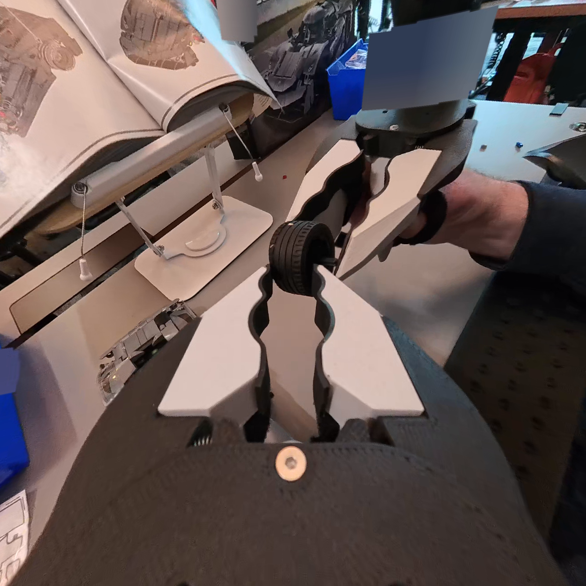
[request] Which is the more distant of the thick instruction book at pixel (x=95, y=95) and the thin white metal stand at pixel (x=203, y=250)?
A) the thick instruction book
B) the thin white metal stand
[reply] B) the thin white metal stand
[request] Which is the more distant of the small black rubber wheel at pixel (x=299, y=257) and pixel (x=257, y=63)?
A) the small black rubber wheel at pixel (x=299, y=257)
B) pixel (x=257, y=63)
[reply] B) pixel (x=257, y=63)
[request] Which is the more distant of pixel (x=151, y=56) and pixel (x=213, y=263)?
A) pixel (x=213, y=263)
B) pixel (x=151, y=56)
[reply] A) pixel (x=213, y=263)
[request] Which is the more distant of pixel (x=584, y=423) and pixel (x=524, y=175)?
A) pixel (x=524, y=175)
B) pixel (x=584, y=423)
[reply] A) pixel (x=524, y=175)
